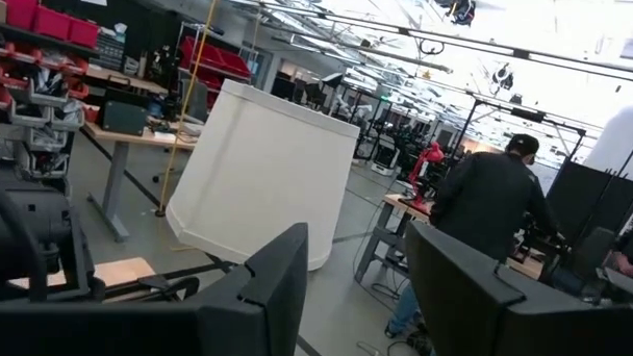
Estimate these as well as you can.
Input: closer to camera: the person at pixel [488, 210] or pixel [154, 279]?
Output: Pixel [154, 279].
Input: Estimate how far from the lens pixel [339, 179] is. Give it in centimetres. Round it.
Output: 45 centimetres.
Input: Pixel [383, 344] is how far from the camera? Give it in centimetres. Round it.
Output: 227 centimetres.
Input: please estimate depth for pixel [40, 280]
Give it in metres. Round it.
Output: 0.22 metres.
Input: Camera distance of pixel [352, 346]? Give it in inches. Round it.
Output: 85 inches.
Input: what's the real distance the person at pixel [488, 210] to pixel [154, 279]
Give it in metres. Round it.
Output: 1.61 metres.
